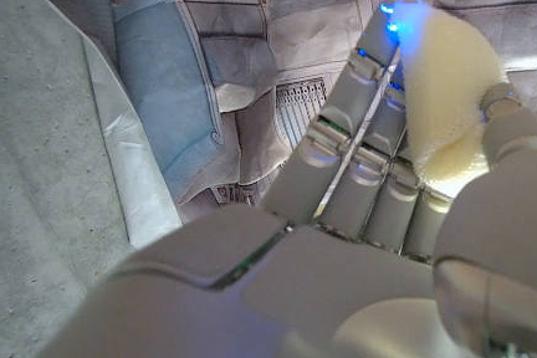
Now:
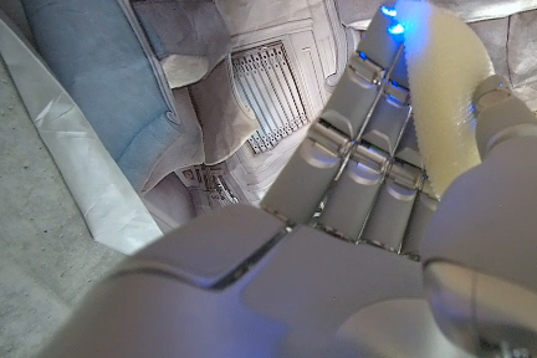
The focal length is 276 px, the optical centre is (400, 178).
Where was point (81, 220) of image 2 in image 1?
[122, 224]
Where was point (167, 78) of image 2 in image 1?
[218, 104]
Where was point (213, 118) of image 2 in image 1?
[252, 142]
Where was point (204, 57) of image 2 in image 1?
[252, 88]
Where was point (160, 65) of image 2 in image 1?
[215, 91]
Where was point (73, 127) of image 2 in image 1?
[133, 139]
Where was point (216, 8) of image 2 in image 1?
[269, 46]
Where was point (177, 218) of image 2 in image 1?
hidden
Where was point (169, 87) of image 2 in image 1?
[219, 111]
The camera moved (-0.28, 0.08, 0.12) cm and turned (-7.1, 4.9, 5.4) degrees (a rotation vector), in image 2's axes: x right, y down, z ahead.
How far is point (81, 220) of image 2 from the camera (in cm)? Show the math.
Match in image 1: (122, 224)
Lens distortion: small
With the camera's turn undone = (122, 224) rotated by (7.1, -4.9, -5.4) degrees = (81, 221)
Parallax in y = 221 - 220 = 1 px, too small to triangulate
Estimated depth ≈ 55.0 cm
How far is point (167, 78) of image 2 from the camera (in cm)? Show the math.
Match in image 1: (218, 104)
Lens distortion: small, but non-square pixels can throw off triangulation
Estimated depth ≈ 56.1 cm
